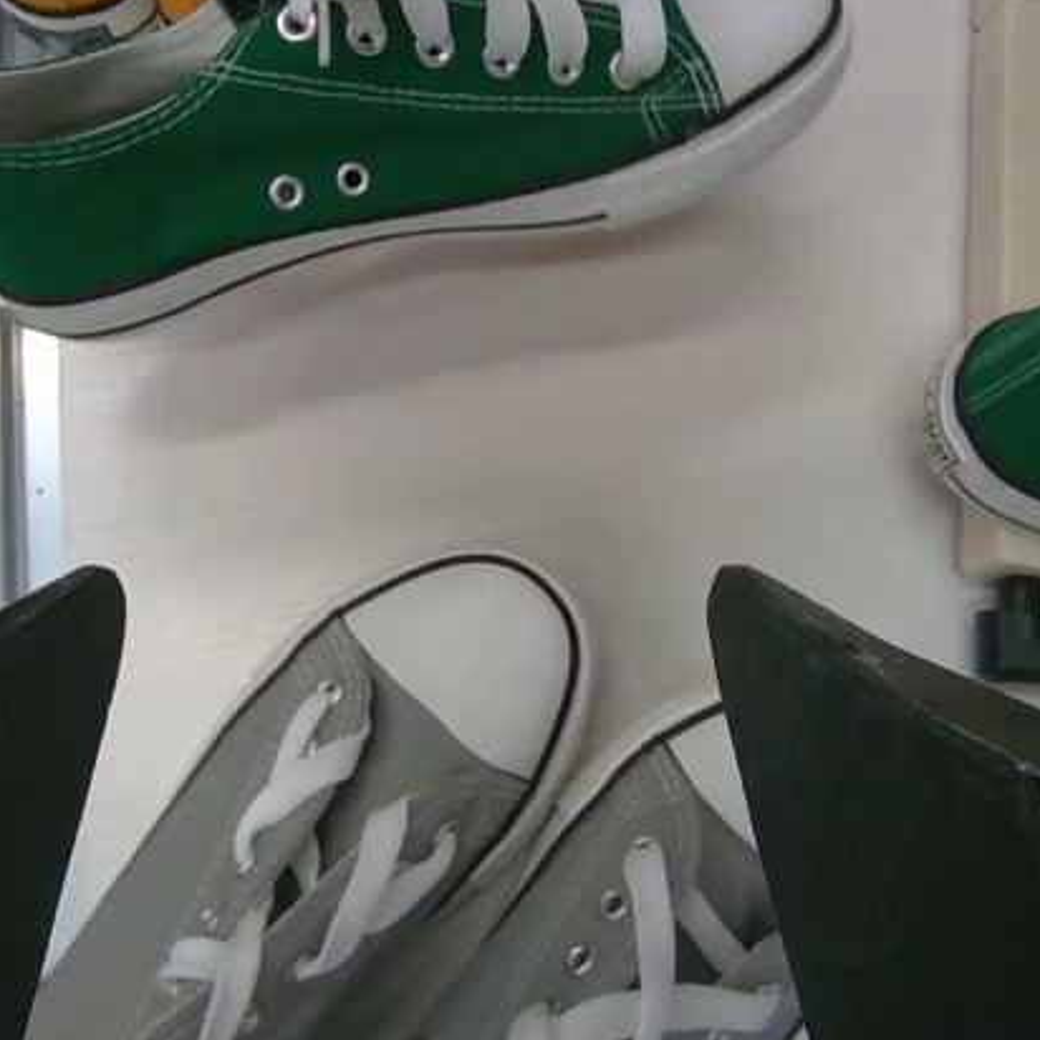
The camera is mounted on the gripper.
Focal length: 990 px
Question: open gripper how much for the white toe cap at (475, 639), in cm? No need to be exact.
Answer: 6 centimeters.

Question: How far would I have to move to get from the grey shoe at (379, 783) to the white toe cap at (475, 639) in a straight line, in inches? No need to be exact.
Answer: 2 inches.

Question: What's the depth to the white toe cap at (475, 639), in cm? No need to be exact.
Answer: 28 centimeters.

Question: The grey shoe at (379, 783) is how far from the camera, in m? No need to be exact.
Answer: 0.26 meters.

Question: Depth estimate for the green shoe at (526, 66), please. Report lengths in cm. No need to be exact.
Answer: 25 centimeters.

